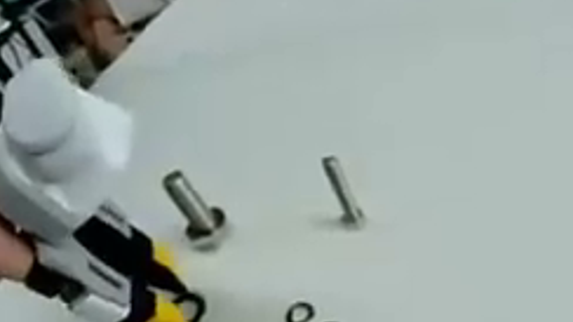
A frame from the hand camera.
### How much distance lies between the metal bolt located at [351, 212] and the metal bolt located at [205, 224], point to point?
About 4.5 inches, straight-line.

